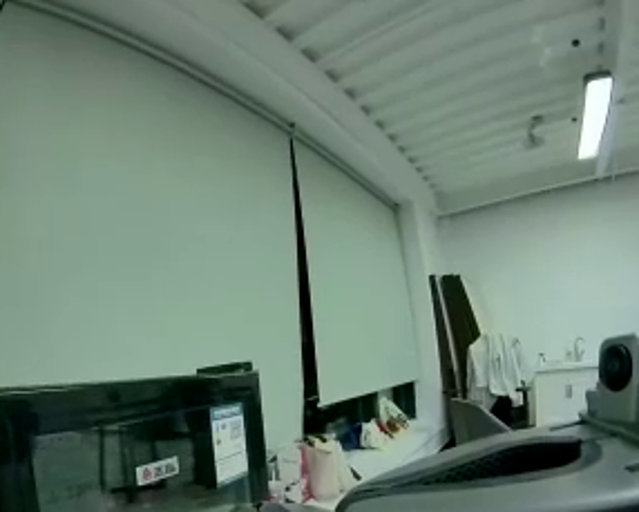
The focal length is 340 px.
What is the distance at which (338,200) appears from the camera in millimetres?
2600

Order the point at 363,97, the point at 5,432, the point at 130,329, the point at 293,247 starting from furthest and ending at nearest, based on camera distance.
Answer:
the point at 363,97 > the point at 293,247 > the point at 130,329 > the point at 5,432

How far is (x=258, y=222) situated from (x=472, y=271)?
3173 mm

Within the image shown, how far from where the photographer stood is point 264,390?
1545mm

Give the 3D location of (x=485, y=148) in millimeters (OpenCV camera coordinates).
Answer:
(1675, -1116, 3396)

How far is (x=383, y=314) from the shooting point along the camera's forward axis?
9.135ft

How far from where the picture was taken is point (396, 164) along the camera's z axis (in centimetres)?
332.1

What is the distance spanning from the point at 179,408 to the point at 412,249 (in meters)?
3.401

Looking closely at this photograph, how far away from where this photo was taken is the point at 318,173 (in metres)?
2.453

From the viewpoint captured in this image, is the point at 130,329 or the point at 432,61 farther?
the point at 432,61

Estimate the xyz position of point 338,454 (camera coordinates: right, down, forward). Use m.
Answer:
(0.122, 0.953, 1.459)

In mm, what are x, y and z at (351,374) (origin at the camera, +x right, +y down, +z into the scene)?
(232, 776, 2162)

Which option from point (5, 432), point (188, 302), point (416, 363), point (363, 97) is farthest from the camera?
point (416, 363)

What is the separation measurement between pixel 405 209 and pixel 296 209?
1.892m

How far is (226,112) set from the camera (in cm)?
180.9

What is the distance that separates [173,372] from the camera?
113.6cm

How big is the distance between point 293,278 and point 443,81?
188.3 centimetres

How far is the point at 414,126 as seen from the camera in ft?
9.834

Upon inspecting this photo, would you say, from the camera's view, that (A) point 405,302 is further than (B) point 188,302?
Yes

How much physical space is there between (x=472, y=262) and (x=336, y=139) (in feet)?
8.178

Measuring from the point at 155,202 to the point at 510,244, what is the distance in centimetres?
394.3

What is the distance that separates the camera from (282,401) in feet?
5.371

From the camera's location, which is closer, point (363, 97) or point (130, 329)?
point (130, 329)
